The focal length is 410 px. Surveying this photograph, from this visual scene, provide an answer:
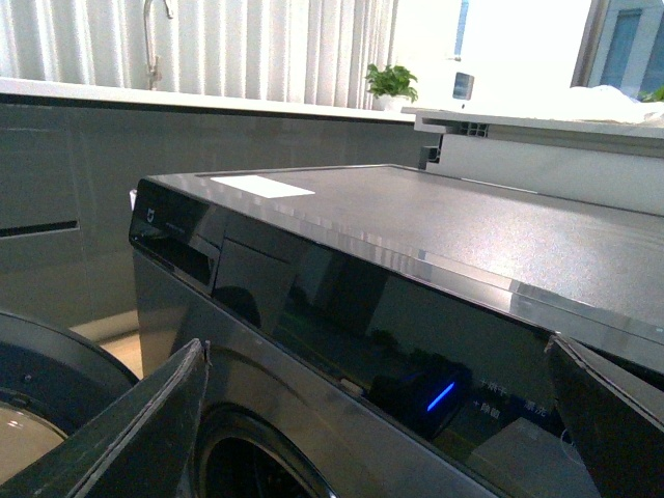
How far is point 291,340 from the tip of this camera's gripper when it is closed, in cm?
25.0

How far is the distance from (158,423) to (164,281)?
436mm

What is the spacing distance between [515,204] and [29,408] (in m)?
0.66

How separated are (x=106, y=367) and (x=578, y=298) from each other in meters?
0.53

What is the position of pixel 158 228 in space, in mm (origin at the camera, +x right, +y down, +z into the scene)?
(-206, -30, 486)

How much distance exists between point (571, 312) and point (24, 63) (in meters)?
1.97

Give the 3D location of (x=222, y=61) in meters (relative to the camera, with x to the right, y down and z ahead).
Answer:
(-0.548, -0.960, 2.046)

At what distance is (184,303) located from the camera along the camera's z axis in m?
0.46

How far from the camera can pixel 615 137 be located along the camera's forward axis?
0.63 m

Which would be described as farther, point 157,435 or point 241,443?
point 241,443

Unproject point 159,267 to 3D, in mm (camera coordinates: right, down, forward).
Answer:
(-206, 16, 489)

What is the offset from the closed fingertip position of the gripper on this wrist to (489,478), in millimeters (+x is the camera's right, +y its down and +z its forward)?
(80, 103, 128)

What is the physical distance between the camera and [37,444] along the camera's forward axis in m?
0.47

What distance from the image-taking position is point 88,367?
0.50m

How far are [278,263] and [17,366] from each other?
0.35 metres

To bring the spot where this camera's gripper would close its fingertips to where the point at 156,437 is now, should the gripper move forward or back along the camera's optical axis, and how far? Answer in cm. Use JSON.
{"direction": "back", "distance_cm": 2.3}

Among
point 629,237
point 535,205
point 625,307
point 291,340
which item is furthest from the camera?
point 535,205

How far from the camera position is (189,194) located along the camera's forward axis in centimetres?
44.6

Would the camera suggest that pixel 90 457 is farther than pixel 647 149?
No

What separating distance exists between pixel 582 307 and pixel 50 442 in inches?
22.49

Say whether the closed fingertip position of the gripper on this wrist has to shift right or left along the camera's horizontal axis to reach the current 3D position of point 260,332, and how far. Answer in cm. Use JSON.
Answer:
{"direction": "left", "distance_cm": 7.2}

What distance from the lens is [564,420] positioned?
0.304 ft

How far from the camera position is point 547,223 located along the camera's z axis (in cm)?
46.9

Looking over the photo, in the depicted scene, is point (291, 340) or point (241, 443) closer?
point (291, 340)

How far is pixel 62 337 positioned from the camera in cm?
50.2

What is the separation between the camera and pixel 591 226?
476 mm

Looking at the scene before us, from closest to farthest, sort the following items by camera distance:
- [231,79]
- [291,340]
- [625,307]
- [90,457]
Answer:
[90,457] → [625,307] → [291,340] → [231,79]
